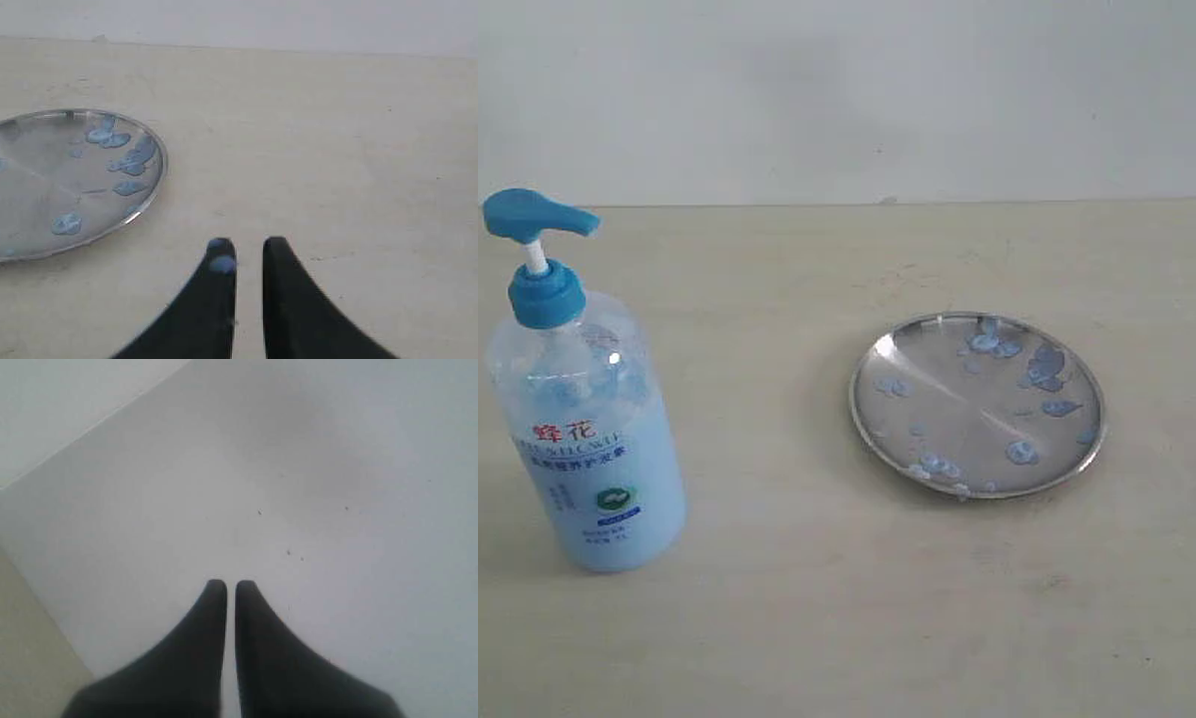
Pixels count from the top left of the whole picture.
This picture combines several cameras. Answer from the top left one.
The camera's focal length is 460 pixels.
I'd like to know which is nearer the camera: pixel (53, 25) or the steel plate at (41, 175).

The steel plate at (41, 175).

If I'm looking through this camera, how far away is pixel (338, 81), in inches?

22.6 in.

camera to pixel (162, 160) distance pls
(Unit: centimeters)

40.2 cm.

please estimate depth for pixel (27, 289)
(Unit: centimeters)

31.1 cm.

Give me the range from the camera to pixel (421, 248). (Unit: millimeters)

348 mm.

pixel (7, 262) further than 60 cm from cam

No.

